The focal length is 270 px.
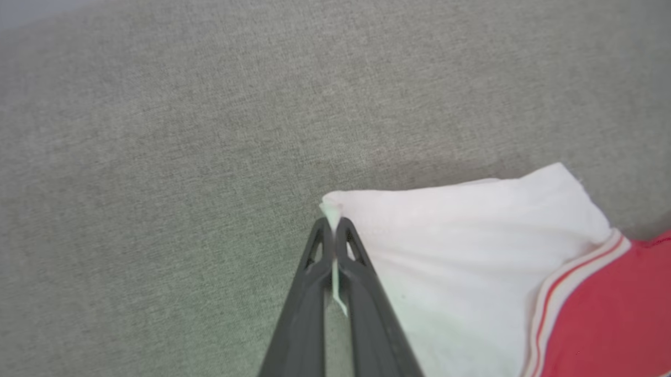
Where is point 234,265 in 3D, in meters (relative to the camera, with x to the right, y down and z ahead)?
(-0.058, 0.045, 0.158)

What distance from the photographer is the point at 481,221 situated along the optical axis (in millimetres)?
165

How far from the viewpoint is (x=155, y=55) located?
172 mm

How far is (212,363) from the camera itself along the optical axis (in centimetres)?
15.4

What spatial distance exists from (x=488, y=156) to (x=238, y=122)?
0.528 ft

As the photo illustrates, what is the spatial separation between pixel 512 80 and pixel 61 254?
311 millimetres

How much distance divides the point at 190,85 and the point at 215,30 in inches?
1.68

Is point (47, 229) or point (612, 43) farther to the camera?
point (612, 43)

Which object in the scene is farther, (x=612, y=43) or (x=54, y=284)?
(x=612, y=43)

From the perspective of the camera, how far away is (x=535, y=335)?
0.534 ft

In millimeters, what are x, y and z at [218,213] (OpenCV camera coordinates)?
(-69, 14, 161)

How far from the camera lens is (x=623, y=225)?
0.176 meters

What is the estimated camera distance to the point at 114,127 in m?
0.165

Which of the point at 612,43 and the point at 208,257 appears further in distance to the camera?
the point at 612,43

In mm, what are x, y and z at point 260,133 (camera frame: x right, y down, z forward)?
(-46, -35, 168)

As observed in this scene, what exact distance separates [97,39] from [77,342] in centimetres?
19.4

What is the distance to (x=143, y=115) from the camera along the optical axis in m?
0.166

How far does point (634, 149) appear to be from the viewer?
184 millimetres

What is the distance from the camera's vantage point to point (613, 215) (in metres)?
0.176

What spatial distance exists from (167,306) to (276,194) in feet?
0.296

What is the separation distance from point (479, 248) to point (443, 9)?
16.8 cm
